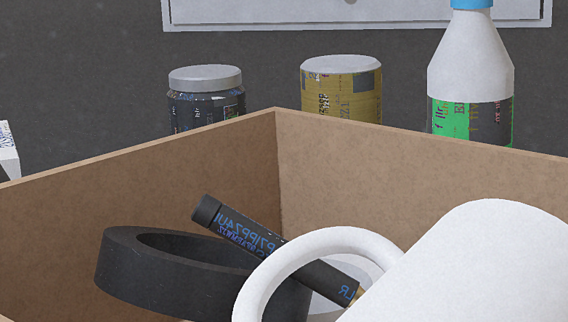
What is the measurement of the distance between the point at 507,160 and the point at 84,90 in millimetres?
900

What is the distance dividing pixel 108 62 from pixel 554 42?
741 mm

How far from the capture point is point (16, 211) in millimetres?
478

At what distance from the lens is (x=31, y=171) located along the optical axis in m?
0.916

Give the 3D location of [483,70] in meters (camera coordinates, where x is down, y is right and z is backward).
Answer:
(-0.063, 0.139, -0.634)

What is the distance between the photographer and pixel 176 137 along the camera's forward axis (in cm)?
55.4

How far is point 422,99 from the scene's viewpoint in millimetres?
1152

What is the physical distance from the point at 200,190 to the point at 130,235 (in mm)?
125

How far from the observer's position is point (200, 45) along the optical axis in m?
1.636

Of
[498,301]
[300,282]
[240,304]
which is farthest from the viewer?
[300,282]

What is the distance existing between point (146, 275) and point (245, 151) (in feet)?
0.659

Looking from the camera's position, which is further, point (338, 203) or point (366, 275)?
point (338, 203)

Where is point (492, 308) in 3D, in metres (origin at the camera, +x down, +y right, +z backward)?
(0.043, 0.061, -0.267)

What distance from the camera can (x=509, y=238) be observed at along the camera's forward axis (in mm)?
291

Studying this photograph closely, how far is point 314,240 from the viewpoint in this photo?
1.072 feet

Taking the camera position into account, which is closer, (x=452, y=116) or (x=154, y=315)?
(x=154, y=315)

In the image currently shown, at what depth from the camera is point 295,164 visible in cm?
60.9

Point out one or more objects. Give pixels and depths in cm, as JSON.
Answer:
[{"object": "marker", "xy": [267, 243], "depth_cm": 41.8}]
